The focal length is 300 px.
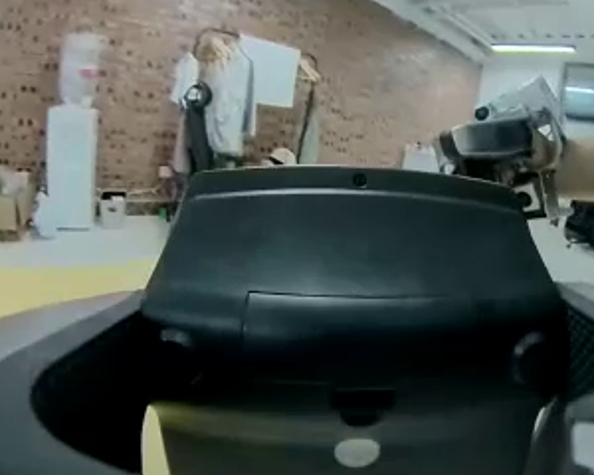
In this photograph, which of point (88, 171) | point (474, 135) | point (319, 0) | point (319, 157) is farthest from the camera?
point (319, 157)

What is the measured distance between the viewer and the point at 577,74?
2.739 m

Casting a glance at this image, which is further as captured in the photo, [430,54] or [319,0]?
[430,54]

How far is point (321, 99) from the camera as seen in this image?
9.432 ft

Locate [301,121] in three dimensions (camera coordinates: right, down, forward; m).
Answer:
(0.024, -1.122, 2.795)

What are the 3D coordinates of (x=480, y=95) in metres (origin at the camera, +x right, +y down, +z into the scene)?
(3.109, -2.286, 4.052)

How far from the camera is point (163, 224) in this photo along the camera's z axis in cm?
248.6

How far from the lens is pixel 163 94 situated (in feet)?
7.228

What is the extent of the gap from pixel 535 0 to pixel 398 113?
2.168m

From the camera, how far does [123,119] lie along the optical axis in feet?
7.100

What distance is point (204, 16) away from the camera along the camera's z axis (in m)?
2.023

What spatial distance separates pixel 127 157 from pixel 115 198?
354 mm

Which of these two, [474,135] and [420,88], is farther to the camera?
[420,88]

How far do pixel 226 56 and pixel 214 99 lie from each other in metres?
0.327

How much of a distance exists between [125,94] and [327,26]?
2016mm

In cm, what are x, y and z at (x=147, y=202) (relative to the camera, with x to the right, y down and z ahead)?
(-129.0, -24.3, 254.9)

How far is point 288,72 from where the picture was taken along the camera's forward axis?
2.123 meters

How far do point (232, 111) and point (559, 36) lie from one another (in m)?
4.438

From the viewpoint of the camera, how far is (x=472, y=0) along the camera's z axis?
2.308 m

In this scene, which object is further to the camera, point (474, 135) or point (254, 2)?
point (254, 2)

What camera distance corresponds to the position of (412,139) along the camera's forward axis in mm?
3796

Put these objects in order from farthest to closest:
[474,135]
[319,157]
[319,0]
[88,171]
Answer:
[319,157], [319,0], [88,171], [474,135]

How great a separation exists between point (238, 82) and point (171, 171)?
3.206 feet
